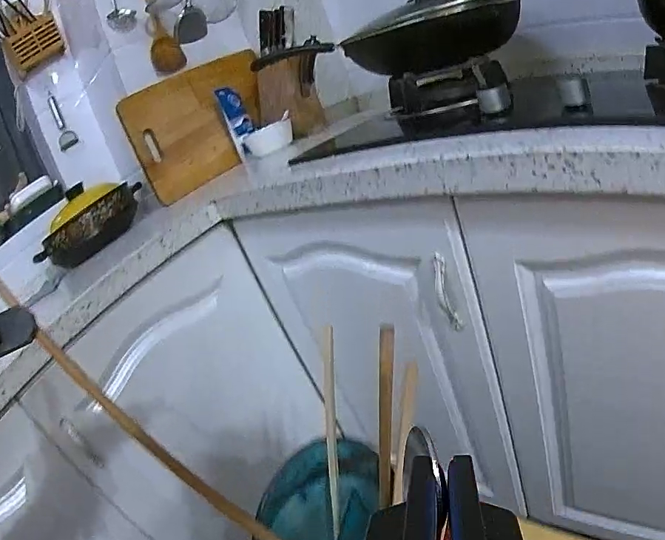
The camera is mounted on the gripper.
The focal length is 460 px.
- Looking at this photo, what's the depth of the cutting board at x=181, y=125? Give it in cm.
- 100.8 centimeters
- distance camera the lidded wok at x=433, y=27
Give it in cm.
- 60.1 centimeters
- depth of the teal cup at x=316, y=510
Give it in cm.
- 32.0 centimeters
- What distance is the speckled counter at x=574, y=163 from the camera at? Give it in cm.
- 34.1 centimeters
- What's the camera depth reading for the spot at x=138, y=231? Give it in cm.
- 85.4 centimeters
